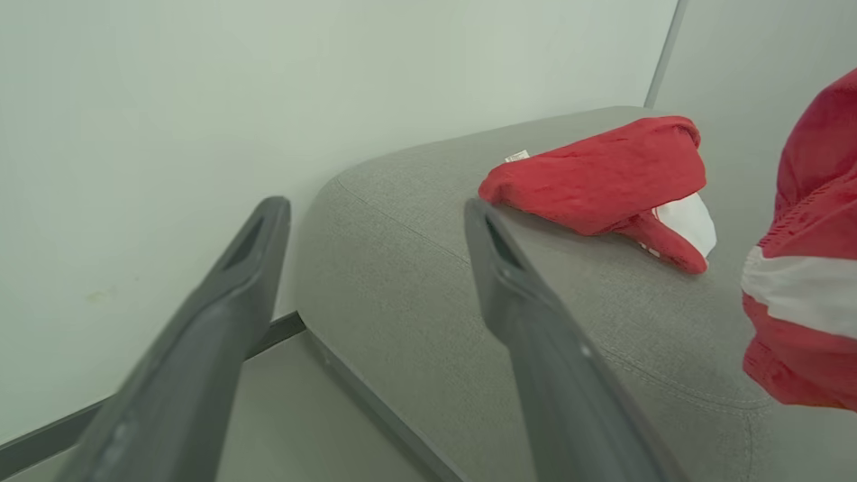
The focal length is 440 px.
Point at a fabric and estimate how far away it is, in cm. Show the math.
Position in the image: (596, 184)
Opposite edges: (590, 234), (629, 123)
Size in pixels = √((629 - 590)² + (234 - 123)²) = 118 px
True size ≈ 11.9 cm
Depth = focal length · true size / size in pixels = 440 · 11.9 / 118 = 44.4 cm
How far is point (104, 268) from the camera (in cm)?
51.4
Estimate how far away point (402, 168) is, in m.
0.606
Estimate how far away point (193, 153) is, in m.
0.532
